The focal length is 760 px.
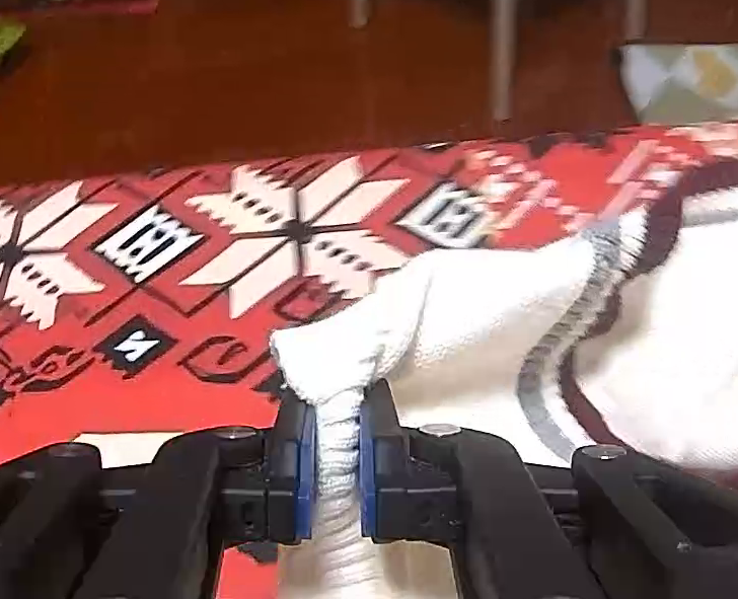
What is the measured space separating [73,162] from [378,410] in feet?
3.639

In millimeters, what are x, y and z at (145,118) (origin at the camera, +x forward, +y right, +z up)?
(1165, -364, 291)

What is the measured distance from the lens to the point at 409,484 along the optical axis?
0.324 feet

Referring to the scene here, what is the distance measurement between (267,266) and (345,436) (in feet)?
0.593

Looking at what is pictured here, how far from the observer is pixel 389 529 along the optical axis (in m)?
0.098

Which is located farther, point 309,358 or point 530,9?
point 530,9

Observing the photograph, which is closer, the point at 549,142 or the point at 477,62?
the point at 549,142

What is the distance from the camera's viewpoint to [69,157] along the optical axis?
3.641 feet

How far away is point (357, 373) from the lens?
137 mm

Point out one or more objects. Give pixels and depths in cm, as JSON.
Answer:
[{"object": "red patterned cloth", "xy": [19, 286], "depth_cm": 30.0}]

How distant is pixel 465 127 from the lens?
1.114 meters

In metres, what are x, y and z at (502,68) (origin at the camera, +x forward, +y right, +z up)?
(1.040, 0.194, 0.329)

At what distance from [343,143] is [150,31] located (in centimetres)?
50.9

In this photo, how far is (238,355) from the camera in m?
0.277

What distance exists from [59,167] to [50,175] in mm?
20

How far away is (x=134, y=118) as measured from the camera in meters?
1.166

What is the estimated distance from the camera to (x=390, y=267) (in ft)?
0.990
